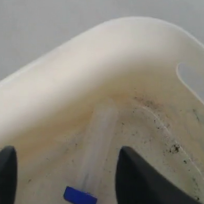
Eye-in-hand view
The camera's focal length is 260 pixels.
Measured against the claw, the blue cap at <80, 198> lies right.
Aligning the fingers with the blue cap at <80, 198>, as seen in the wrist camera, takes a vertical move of thirteen centimetres down.
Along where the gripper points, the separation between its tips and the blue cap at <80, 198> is twelve centimetres.
